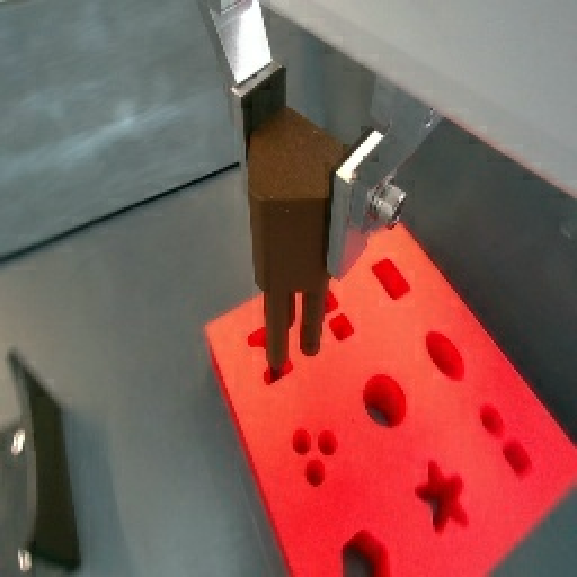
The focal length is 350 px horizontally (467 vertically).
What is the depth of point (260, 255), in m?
0.144
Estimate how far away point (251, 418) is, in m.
0.283
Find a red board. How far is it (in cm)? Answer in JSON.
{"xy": [411, 442], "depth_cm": 27.5}
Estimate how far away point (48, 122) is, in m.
0.416
